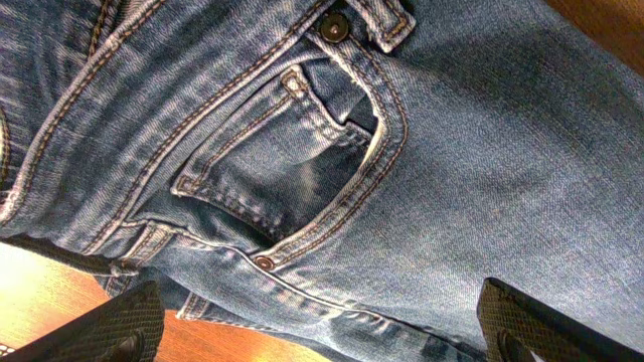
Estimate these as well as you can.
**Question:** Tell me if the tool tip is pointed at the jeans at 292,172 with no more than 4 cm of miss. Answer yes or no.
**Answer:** yes

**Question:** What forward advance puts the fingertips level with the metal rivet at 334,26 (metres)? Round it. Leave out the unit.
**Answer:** 0.09

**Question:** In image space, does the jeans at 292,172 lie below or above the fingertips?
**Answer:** above

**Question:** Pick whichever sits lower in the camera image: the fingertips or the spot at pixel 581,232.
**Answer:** the fingertips

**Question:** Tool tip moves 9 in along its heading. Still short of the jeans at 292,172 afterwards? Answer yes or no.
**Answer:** no

